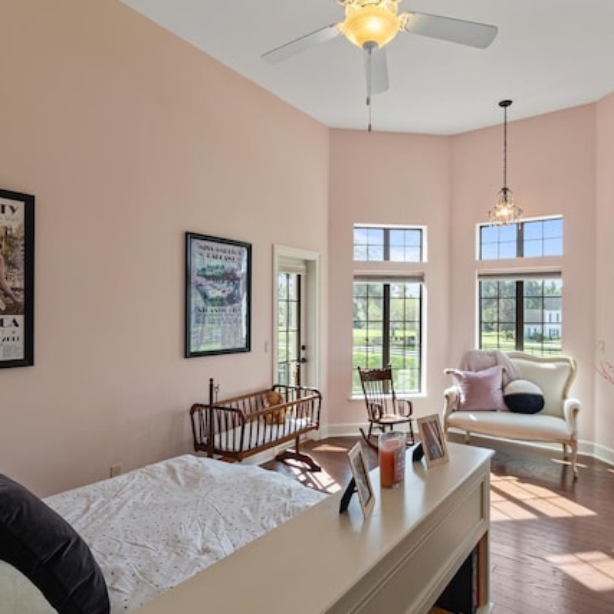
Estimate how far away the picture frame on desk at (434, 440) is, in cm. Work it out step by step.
Edge pixels: (428, 415), (438, 464)
True size ≈ 19.2 cm
Size in the image = √((438 - 428)² + (464 - 415)²) = 50 px
Focal length ≈ 480 px
Distance from the camera = focal length × true size / size in the image = 480 × 19.2 / 50 = 184.3 cm
